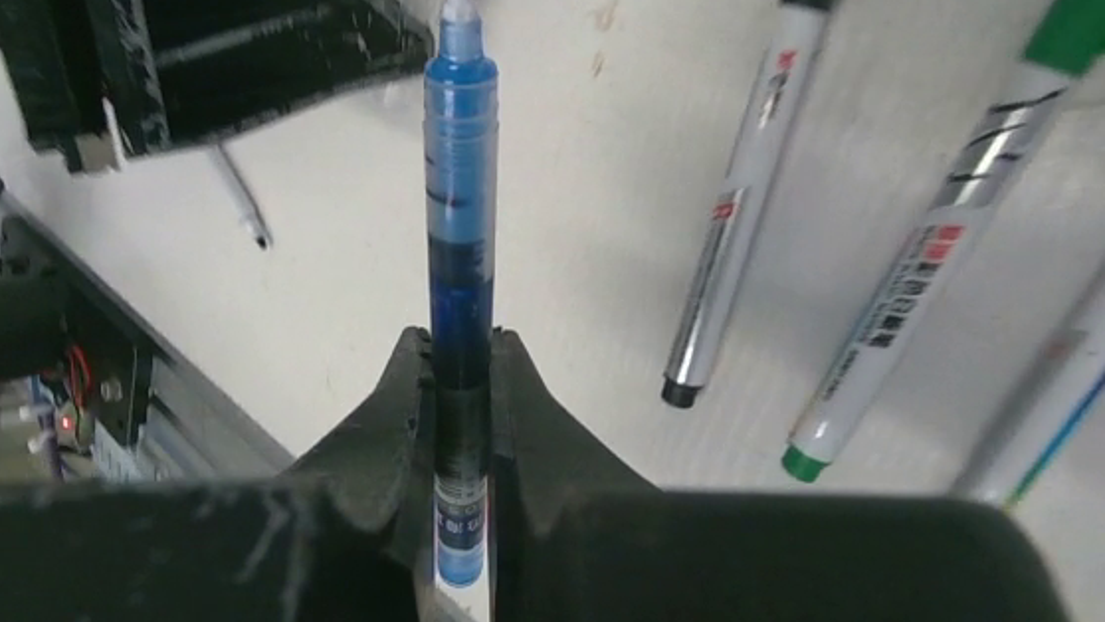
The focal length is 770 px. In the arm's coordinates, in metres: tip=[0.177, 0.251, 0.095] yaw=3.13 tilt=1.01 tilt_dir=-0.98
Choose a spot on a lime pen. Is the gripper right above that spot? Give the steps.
Lime pen: at (1068, 40)
Where the gripper would land: (660, 297)
Gap right in the image ≈ 0.085 m
Gap up in the image ≈ 0.057 m
Image right, in the arm's axes = (cos(yaw), sin(yaw)) = (cos(3.13), sin(3.13)) = (-1.000, 0.012)
Image up, in the arm's axes = (-sin(yaw), cos(yaw)) = (-0.012, -1.000)
Move = gap right × image right + gap up × image up = 0.085 × (-1.000, 0.012) + 0.057 × (-0.012, -1.000) = (-0.086, -0.056) m
Goal = tip + move = (0.177, 0.251) + (-0.086, -0.056) = (0.091, 0.195) m
Distance to move = √((-0.086)² + (-0.056)²) = 0.103 m
Lined up (within 0.02 m)? 0.103 ≥ 0.02, so no
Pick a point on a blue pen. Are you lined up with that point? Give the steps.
Blue pen: at (460, 90)
Where the gripper would land: (660, 297)
Gap right in the image ≈ 0.034 m (as if seen from straight overhead; perspective puts the point's pixel left of the landing spot)
Gap up in the image ≈ 0.042 m
Image right, in the arm's axes = (cos(yaw), sin(yaw)) = (cos(3.13), sin(3.13)) = (-1.000, 0.012)
Image up, in the arm's axes = (-sin(yaw), cos(yaw)) = (-0.012, -1.000)
Move = gap right × image right + gap up × image up = 0.034 × (-1.000, 0.012) + 0.042 × (-0.012, -1.000) = (-0.035, -0.042) m
Goal = tip + move = (0.177, 0.251) + (-0.035, -0.042) = (0.142, 0.209) m
Distance to move = √((-0.035)² + (-0.042)²) = 0.055 m
Lined up (within 0.02 m)? 0.055 ≥ 0.02, so no
